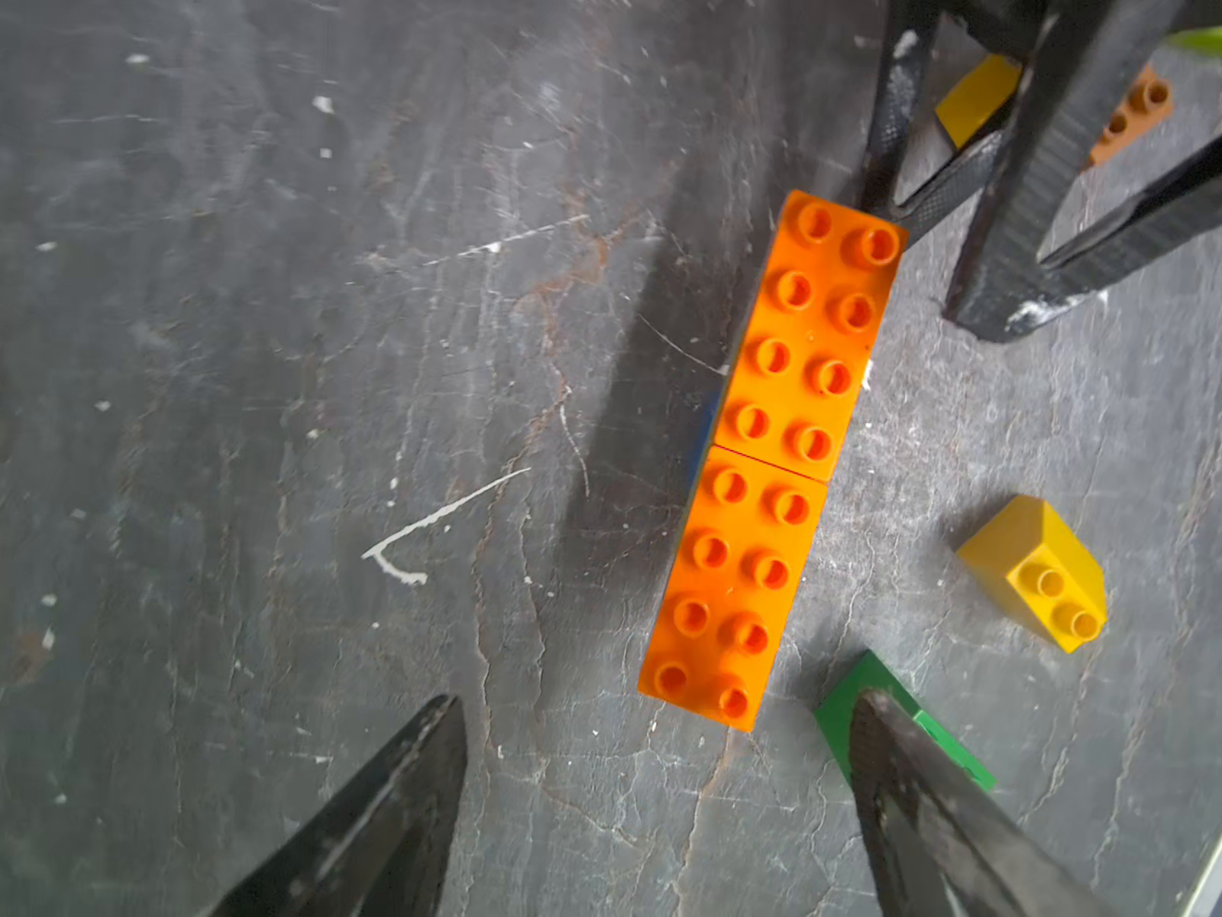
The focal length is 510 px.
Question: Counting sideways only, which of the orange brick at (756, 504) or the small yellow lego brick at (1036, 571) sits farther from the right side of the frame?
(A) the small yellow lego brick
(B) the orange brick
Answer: (B)

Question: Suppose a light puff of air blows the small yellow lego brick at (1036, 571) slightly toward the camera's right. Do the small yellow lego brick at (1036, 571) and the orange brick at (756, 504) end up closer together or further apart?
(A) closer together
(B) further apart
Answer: (B)

